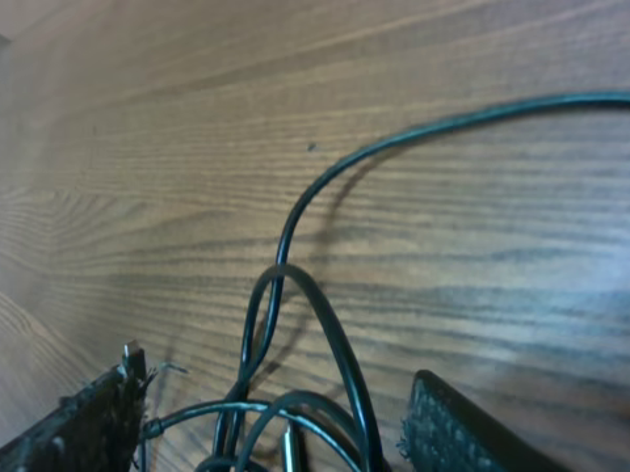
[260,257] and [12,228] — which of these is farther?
[12,228]

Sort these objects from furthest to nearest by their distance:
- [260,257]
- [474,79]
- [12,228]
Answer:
[12,228] → [260,257] → [474,79]

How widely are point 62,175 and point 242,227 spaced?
29.0 cm

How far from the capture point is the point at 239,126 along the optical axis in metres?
0.25

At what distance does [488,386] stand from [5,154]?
67.5 cm

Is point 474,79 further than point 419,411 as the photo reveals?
Yes

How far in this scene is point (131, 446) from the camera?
0.08 meters

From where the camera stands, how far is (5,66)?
690 millimetres

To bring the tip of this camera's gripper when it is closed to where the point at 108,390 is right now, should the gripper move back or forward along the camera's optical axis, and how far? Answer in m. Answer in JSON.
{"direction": "back", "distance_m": 0.020}

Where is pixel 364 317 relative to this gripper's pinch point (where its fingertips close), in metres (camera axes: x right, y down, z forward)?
(0.028, -0.001, 0.082)

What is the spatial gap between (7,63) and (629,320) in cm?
89.2

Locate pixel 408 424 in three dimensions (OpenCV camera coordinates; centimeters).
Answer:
(2.1, 4.2, 9.7)

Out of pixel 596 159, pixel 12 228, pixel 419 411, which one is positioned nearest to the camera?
pixel 419 411

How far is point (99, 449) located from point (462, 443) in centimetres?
6.0

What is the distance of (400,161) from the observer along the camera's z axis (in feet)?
0.60

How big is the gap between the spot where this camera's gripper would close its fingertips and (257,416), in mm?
116

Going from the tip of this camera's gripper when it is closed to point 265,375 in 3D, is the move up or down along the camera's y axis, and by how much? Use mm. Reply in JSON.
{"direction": "down", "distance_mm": 32}

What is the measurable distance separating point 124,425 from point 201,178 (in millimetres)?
203

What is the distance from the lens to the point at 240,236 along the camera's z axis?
23.2 centimetres

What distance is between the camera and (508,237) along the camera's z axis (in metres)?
0.15

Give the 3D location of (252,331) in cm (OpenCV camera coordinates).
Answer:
(-3.1, 4.7, 20.8)

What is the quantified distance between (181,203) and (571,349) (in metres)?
0.22

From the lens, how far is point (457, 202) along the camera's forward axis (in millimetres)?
164

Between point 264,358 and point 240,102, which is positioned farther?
point 240,102

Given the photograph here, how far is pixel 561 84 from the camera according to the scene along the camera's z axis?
0.495ft

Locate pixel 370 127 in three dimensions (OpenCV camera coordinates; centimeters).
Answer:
(2.5, -4.9, 19.5)

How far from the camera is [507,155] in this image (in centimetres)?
15.6
